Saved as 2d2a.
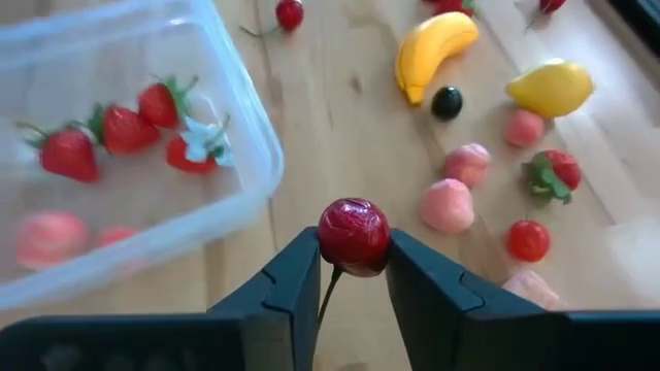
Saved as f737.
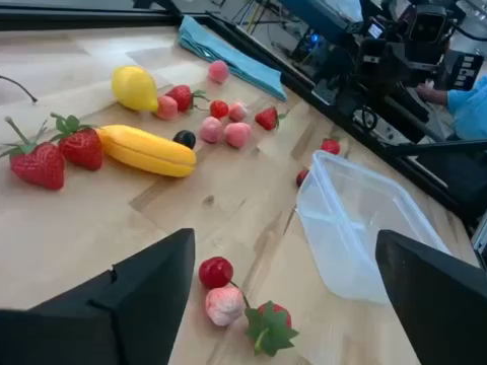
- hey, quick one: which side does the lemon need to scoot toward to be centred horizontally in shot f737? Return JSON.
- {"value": "right"}
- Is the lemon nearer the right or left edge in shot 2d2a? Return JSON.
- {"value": "right"}
